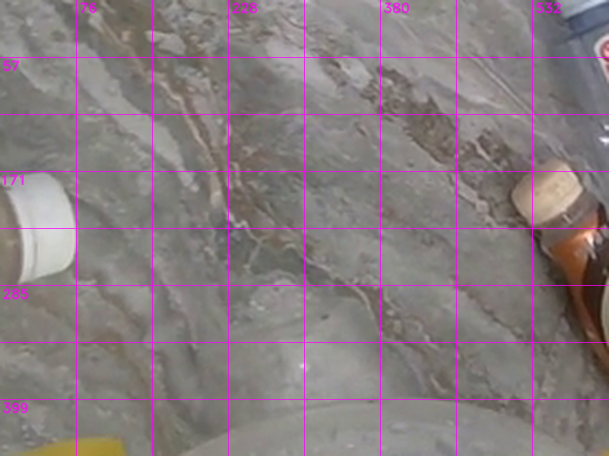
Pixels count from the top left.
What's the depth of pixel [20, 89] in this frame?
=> around 294 mm
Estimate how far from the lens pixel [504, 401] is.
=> around 406 mm
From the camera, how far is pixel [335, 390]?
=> around 350 mm
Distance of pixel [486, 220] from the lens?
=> around 421 mm
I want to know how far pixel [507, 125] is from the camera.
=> around 443 mm
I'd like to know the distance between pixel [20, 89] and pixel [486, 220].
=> around 227 mm
